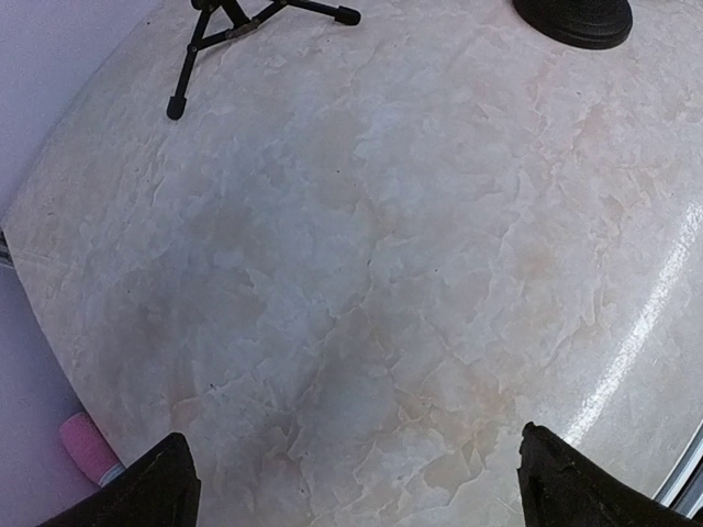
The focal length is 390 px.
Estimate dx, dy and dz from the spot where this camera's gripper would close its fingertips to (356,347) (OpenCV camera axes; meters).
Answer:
(0.001, 0.001, 0.143)

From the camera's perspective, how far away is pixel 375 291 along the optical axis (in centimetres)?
24.2

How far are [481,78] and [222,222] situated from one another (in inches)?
8.81

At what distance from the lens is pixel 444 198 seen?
0.245 m

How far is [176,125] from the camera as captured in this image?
31.8cm

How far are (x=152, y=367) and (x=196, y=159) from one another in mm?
173

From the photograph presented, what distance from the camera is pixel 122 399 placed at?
0.269 m

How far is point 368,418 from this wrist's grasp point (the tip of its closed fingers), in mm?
138

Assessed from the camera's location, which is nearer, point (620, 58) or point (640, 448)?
point (640, 448)

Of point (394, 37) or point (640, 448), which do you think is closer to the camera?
point (640, 448)

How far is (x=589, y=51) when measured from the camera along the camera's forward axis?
244 millimetres

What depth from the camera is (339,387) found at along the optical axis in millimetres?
233

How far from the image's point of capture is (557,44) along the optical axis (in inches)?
9.89

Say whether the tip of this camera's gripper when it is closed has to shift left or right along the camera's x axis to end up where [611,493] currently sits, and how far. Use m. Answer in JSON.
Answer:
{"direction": "right", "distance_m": 0.050}

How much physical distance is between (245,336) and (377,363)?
3.62 inches

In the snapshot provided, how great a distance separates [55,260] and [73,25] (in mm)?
283

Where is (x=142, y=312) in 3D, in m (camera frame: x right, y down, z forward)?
(-0.170, 0.039, 0.281)

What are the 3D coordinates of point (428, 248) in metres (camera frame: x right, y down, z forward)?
(0.048, -0.010, 0.240)

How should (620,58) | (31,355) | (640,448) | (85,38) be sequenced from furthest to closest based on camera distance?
(85,38) → (31,355) → (620,58) → (640,448)

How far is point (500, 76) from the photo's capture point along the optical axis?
0.256 metres

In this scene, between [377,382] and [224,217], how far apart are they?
0.163m

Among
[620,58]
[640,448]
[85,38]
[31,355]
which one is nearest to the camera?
[640,448]

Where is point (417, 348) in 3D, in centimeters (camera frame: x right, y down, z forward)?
(3.9, 5.1, 22.8)

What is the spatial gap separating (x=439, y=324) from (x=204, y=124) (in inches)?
10.02

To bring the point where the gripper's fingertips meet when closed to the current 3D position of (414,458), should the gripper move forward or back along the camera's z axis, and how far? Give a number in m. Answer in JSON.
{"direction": "forward", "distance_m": 0.119}

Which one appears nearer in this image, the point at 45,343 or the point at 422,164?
the point at 422,164

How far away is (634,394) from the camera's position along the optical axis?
188 millimetres
